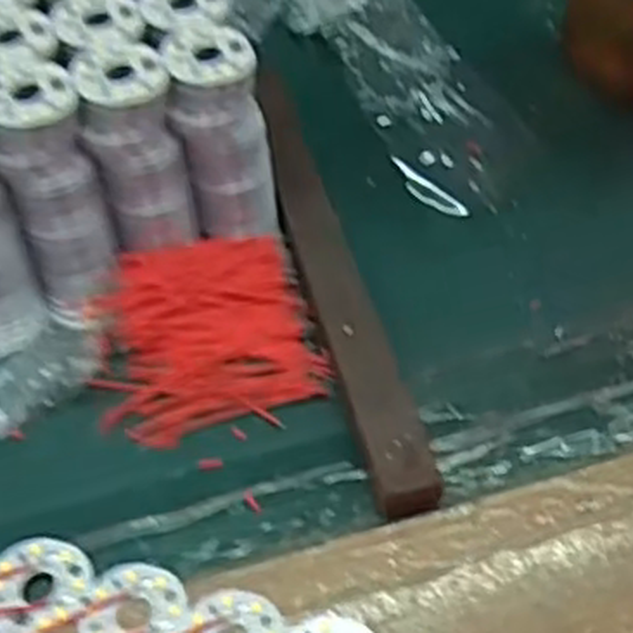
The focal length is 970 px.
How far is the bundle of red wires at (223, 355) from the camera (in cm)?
35.0
